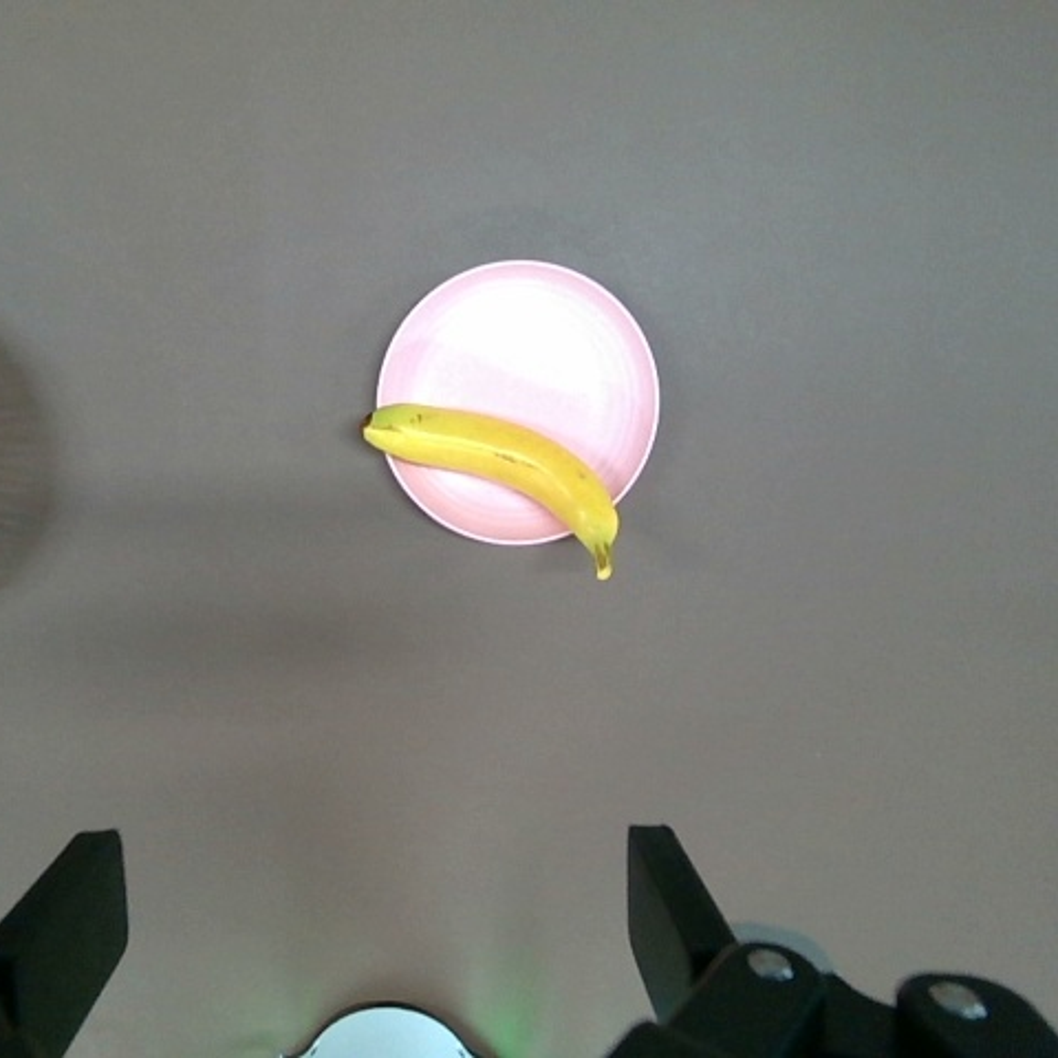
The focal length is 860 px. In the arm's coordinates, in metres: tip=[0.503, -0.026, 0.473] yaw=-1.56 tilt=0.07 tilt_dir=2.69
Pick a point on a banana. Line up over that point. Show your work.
Banana: at (450, 439)
Going straight down, the gripper lands at: (432, 499)
Error right in the image ≈ 0.013 m
Error up in the image ≈ 0.045 m
Image right, in the arm's axes = (cos(yaw), sin(yaw)) = (cos(-1.56), sin(-1.56)) = (0.011, -1.000)
Image up, in the arm's axes = (-sin(yaw), cos(yaw)) = (1.000, 0.011)
Move = error right × image right + error up × image up = 0.013 × (0.011, -1.000) + 0.045 × (1.000, 0.011) = (0.045, -0.013) m
Goal = tip + move = (0.503, -0.026) + (0.045, -0.013) = (0.548, -0.039) m
Distance to move = √(0.045² + (-0.013)²) = 0.047 m
Lined up before moving (within 0.02 m)? 0.047 ≥ 0.02, so no
